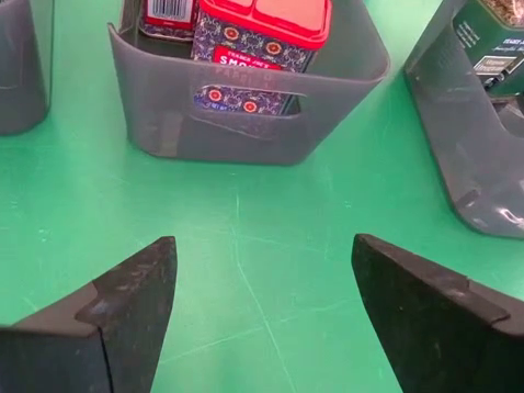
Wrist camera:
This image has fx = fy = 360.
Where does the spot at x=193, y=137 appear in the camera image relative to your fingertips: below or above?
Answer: The spot at x=193, y=137 appears above the fingertips in the camera image.
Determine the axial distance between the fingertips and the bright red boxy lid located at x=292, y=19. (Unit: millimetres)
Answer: Estimated 108 millimetres.
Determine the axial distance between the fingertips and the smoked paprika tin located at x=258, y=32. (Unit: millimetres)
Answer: Estimated 107 millimetres.
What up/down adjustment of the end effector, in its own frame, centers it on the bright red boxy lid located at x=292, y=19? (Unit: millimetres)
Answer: You'd move 77 millimetres up.
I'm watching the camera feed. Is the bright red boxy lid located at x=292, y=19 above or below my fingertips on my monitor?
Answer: The bright red boxy lid located at x=292, y=19 appears above the fingertips in the photo.
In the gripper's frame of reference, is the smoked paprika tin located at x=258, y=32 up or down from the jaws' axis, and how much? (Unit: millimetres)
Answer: It's 70 millimetres up in the gripper's frame.
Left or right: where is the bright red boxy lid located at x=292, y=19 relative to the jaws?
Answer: Right, as far as I can tell.
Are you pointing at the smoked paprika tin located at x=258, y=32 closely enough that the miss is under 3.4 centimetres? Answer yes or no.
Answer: No
